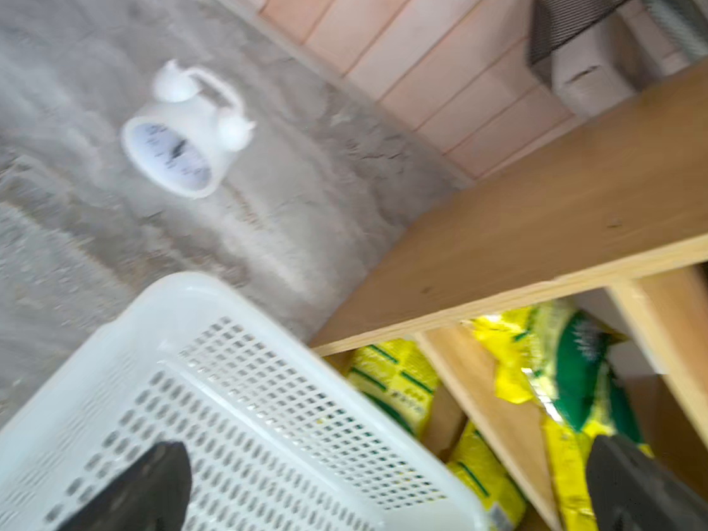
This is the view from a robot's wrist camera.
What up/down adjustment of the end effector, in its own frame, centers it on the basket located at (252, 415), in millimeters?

down: 231 mm

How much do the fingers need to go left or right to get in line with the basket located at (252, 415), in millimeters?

left: 121 mm

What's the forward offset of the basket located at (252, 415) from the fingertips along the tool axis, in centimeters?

~19.4 cm

